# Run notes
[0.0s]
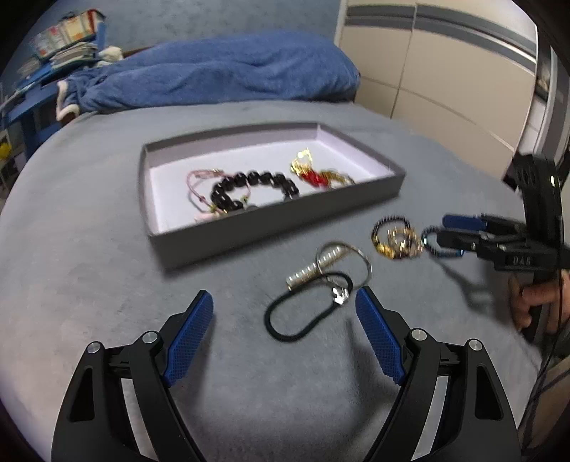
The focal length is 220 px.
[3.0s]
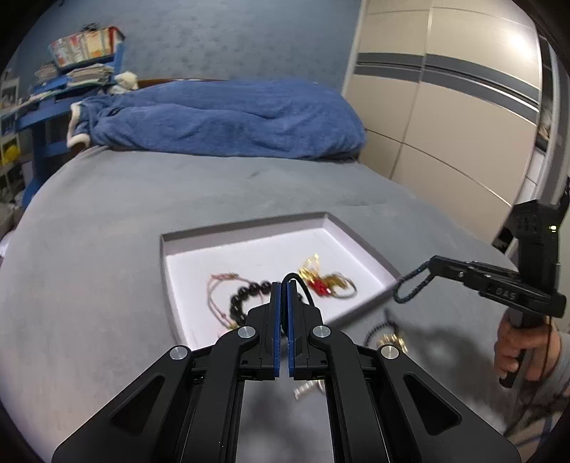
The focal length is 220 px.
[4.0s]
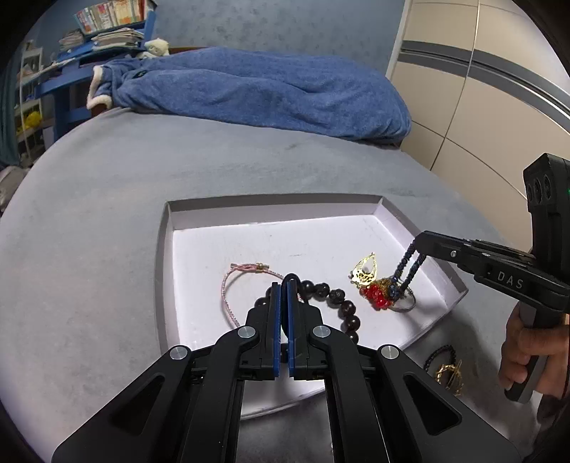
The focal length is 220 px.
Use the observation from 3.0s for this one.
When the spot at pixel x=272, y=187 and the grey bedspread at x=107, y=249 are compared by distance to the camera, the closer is the grey bedspread at x=107, y=249.
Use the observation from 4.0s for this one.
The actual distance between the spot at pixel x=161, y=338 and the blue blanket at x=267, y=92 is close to 0.833 meters.
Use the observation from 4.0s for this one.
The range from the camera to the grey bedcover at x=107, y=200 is 0.224 meters.
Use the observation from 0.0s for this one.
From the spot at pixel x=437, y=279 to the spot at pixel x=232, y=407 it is 0.192 meters.
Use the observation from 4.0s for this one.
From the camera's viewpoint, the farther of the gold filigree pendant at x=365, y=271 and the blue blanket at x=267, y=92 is the blue blanket.
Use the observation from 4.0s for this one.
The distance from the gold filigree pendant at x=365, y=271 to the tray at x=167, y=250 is 0.199 meters.
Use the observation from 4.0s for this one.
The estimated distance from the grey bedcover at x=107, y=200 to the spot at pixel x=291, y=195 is 0.251 meters.
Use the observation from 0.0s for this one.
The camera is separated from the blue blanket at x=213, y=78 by 0.675 meters.
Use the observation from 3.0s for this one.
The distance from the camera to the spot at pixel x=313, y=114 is 0.909 meters.
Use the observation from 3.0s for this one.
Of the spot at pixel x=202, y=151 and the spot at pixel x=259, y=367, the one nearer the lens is the spot at pixel x=259, y=367.
